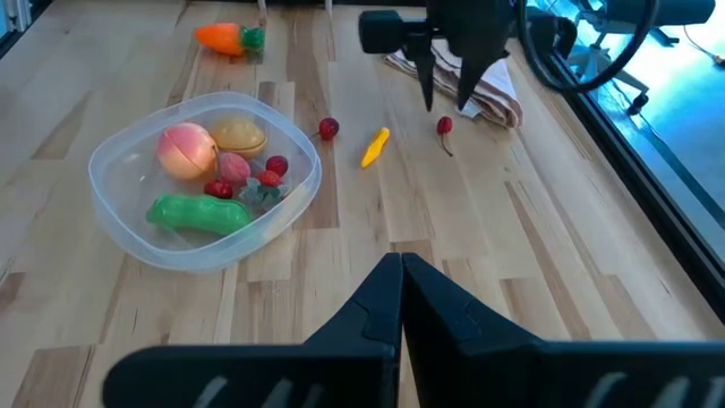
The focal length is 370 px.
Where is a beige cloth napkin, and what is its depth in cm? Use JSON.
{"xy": [494, 103], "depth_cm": 43.6}
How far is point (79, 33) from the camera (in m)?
0.498
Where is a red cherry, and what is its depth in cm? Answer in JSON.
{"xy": [270, 179], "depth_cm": 32.1}
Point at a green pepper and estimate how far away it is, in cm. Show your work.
Location: (205, 213)
Endpoints: (197, 229), (201, 195)
Span in the image = sqrt((201 - 197)**2 + (229 - 195)**2) = 34 px
Actual span ~ 2.9 cm
Depth = focal length * actual span / span in the image = 370 * 2.9 / 34 = 31.6 cm
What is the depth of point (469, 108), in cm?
45.0
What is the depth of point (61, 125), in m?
0.388
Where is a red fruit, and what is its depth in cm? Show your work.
Location: (218, 188)
Endpoints: (204, 189), (232, 189)
Span in the image = 232 - 204 = 28 px
Actual span ~ 2.5 cm
Depth = focal length * actual span / span in the image = 370 * 2.5 / 28 = 33.0 cm
